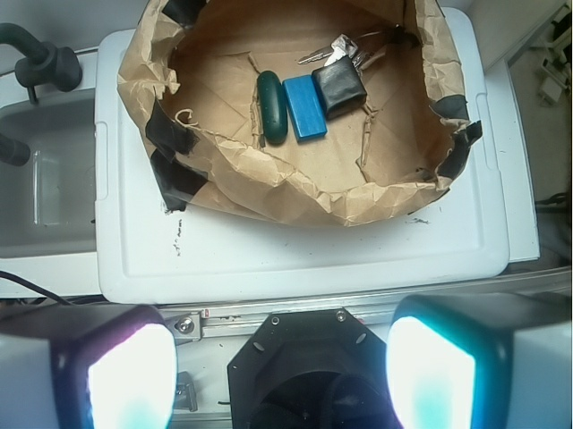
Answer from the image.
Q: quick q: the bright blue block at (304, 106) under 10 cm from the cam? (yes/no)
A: no
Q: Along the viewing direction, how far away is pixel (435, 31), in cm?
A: The camera is 19.7 cm from pixel (435, 31).
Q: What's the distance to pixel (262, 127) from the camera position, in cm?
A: I'd say 28.7 cm.
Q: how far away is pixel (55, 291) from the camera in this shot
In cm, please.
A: Maybe 31.1 cm.
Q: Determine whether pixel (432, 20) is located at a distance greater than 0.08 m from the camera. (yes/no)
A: yes
